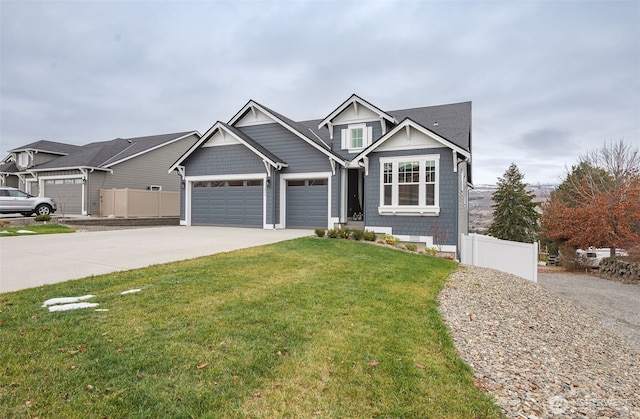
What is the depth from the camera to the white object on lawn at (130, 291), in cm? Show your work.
Edge pixels: (119, 293), (142, 290)
True size parallel to the image plane: about 34.4 cm
Size in the image = sqrt((142 - 119)^2 + (293 - 290)^2) = 23 px
Focal length: about 340 px
Depth = focal length * true size / size in the image = 340 * 34.4 / 23 = 508.5 cm
